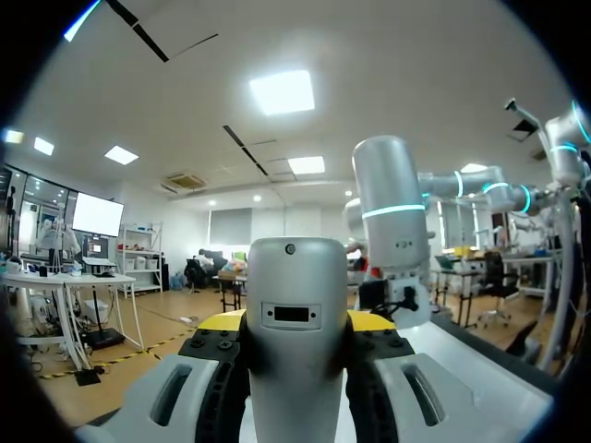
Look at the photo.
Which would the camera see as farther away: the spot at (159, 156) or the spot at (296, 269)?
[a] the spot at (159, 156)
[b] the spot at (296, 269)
[a] the spot at (159, 156)
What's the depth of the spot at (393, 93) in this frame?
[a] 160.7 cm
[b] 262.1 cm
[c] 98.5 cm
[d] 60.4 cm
[a] 160.7 cm
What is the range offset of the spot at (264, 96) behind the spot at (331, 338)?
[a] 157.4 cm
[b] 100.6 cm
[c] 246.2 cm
[a] 157.4 cm
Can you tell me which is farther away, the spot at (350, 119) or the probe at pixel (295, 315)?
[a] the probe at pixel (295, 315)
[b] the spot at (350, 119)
[b] the spot at (350, 119)
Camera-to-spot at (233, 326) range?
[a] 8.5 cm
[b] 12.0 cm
[a] 8.5 cm
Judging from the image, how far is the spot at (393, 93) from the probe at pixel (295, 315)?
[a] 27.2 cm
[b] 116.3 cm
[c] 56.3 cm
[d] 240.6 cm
[d] 240.6 cm
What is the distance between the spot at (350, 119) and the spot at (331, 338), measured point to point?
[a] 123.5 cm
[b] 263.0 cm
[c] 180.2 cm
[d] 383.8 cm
[b] 263.0 cm
